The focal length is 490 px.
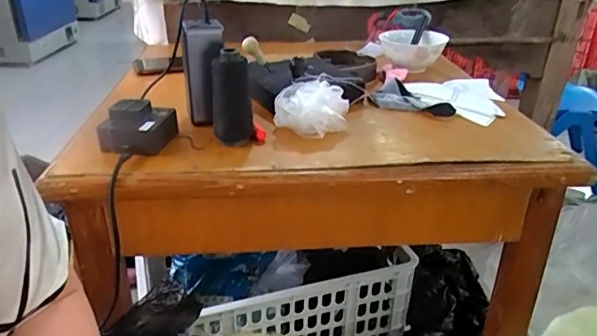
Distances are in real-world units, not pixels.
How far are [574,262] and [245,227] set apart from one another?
3.184ft

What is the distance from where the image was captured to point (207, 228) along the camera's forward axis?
0.578m

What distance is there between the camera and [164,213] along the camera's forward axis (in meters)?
0.576

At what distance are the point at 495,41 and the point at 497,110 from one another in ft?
1.798

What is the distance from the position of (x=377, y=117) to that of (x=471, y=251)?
625mm

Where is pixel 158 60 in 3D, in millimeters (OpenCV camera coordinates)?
(-309, -238, 1082)

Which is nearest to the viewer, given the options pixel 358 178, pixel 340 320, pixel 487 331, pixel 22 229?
pixel 22 229

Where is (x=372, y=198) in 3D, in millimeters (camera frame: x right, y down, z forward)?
(84, 35, 557)

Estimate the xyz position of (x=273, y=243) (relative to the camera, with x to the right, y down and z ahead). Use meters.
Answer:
(-0.030, 0.091, 0.584)

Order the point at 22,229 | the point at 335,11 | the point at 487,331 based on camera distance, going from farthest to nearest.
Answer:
the point at 335,11, the point at 487,331, the point at 22,229

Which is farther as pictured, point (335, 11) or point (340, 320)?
point (335, 11)

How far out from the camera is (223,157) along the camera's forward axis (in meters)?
0.564

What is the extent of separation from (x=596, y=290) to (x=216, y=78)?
1012 mm

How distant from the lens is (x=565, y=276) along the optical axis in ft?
3.676

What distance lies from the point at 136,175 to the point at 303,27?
2.343 feet

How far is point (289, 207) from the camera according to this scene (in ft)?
1.798

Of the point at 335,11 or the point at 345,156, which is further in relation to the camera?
the point at 335,11

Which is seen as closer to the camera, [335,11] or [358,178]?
[358,178]

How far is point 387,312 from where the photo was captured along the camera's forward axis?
36.41 inches

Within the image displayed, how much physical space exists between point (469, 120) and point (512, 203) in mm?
157

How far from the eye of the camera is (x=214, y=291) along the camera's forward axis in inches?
33.53

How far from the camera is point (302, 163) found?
0.565 meters

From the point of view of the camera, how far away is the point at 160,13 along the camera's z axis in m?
1.042
